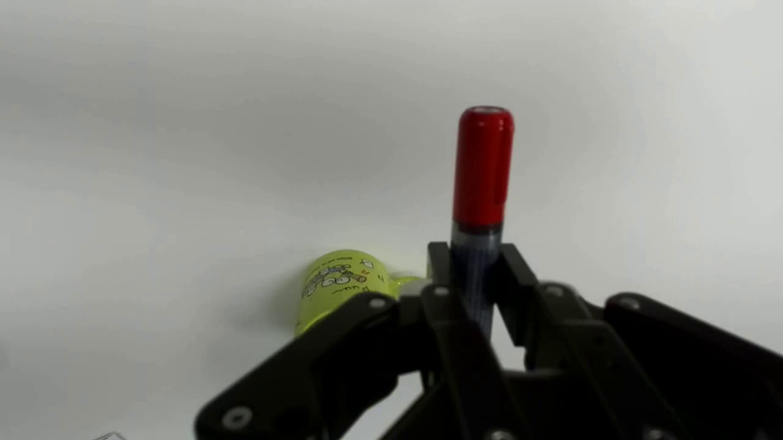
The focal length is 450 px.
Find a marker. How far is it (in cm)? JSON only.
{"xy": [485, 138], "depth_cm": 13.4}
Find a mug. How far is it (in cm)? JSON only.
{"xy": [346, 274], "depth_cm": 35.9}
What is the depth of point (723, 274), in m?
0.47
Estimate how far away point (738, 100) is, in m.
0.39
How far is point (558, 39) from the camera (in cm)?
35.4
